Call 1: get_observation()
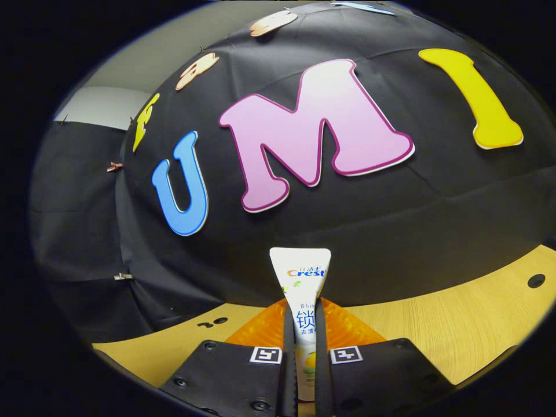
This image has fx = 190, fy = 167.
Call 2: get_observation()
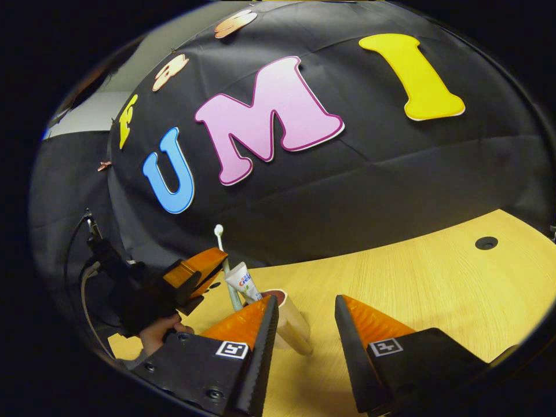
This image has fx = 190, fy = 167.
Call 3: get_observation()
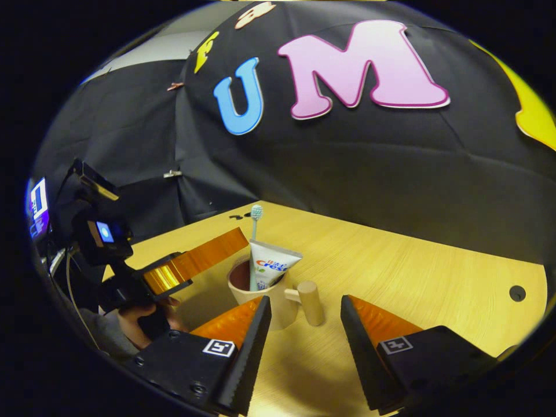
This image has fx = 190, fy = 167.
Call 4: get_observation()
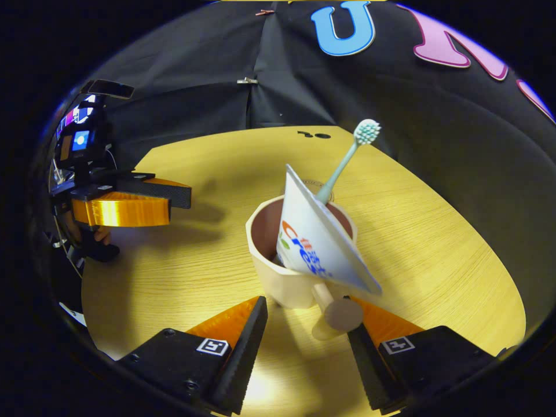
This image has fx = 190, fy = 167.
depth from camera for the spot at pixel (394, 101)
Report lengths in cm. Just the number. 30.7
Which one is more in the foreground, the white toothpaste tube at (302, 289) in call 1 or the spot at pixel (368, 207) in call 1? white toothpaste tube at (302, 289) in call 1
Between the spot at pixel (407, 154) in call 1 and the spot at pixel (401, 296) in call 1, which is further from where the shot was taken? spot at pixel (401, 296) in call 1
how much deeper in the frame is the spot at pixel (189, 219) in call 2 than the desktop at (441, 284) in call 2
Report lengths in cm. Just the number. 47.3
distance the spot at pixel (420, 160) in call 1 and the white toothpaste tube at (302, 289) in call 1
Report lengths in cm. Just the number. 29.4
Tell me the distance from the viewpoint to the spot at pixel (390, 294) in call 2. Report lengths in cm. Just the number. 23.1
